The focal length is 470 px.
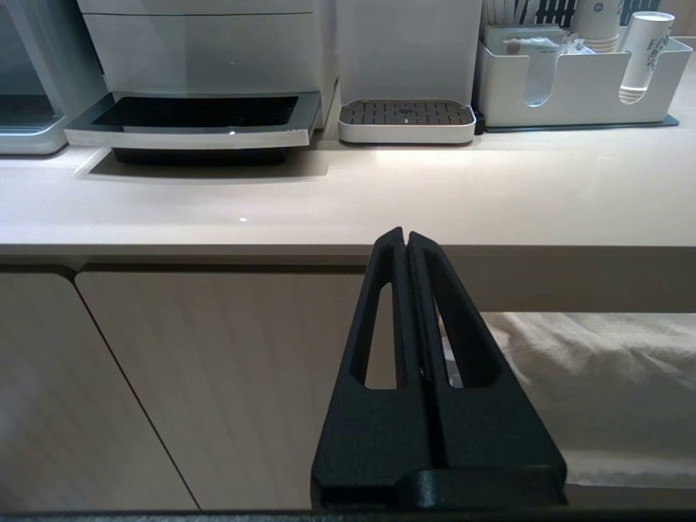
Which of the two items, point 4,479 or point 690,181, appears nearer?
point 690,181

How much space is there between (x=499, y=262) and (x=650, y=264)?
152mm

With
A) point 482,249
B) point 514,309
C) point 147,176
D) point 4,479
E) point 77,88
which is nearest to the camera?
point 482,249

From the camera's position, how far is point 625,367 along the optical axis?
0.748m

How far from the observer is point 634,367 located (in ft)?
2.450

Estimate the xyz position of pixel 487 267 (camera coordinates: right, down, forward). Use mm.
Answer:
(144, 6, 482)

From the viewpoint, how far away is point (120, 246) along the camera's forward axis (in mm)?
484

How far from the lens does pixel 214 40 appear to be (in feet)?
1.965

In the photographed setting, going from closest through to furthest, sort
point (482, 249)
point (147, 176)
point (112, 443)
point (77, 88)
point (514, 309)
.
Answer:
point (482, 249) < point (514, 309) < point (147, 176) < point (77, 88) < point (112, 443)

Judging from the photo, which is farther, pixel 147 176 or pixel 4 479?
pixel 4 479

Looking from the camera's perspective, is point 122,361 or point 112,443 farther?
point 112,443

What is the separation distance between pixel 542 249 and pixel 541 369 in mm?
377

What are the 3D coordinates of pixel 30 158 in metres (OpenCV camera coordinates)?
(-0.420, -0.136, 0.642)

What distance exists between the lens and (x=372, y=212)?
51.3 cm

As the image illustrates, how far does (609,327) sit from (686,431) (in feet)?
0.722

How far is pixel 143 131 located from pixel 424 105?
1.217ft

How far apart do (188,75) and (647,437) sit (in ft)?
2.983

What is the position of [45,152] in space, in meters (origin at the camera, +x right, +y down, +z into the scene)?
(-0.398, -0.143, 0.638)

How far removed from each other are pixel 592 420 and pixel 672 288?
390mm

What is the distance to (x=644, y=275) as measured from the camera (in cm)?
47.4

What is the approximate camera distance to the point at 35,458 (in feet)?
2.608

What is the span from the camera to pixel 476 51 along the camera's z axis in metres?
0.655

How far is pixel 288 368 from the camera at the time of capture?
591 mm
